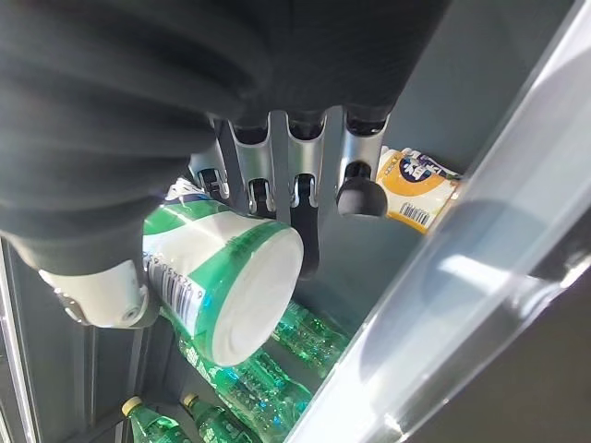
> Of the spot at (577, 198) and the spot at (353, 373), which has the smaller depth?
the spot at (577, 198)
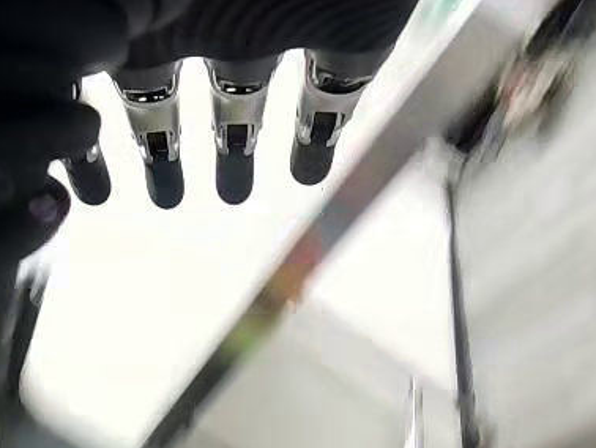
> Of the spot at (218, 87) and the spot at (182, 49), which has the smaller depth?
the spot at (182, 49)
